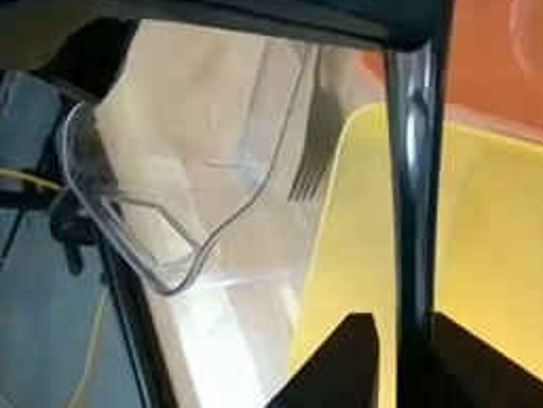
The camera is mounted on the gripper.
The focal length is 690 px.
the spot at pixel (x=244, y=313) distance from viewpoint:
42.8 centimeters
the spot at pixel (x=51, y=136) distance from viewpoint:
334.7 centimeters
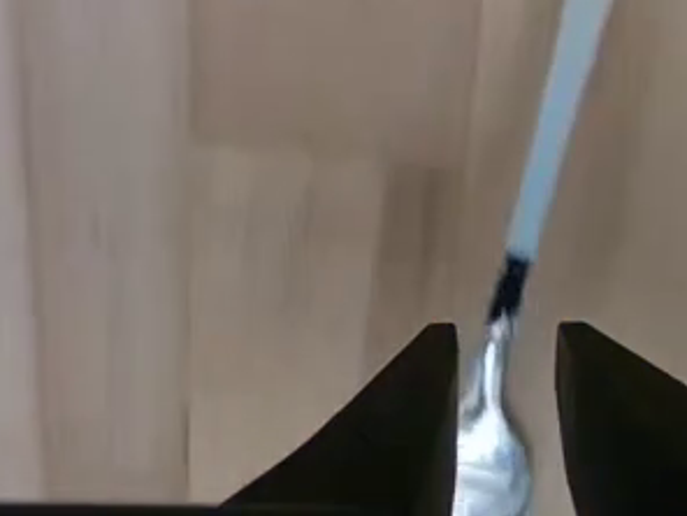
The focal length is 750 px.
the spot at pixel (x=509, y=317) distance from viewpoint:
12.7 centimeters
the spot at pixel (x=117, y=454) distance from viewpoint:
15.6 centimeters
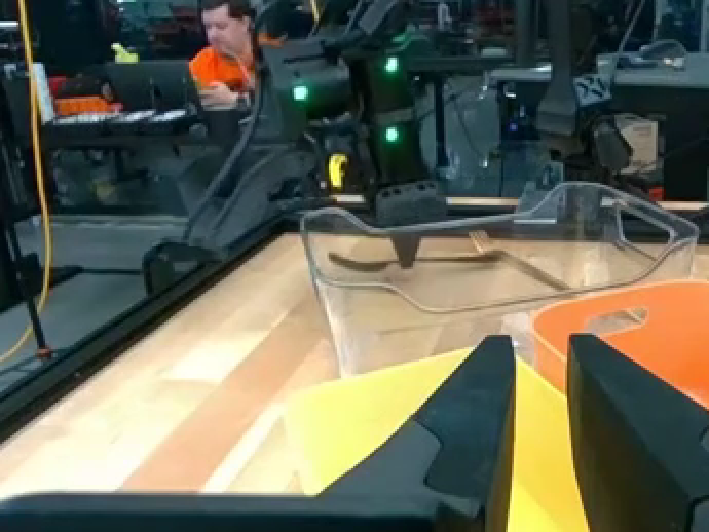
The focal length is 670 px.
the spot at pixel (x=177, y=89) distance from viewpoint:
237.3 centimeters
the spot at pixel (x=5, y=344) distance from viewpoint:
274.0 centimeters
